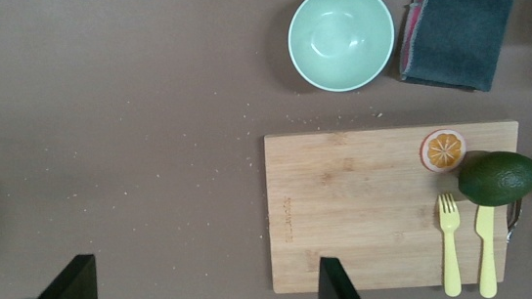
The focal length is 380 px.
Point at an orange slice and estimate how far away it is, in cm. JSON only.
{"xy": [441, 150], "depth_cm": 49.0}
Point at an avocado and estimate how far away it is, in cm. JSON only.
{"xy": [498, 178], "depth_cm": 44.3}
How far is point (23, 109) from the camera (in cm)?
51.6
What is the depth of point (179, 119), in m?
0.510
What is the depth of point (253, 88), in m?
0.496
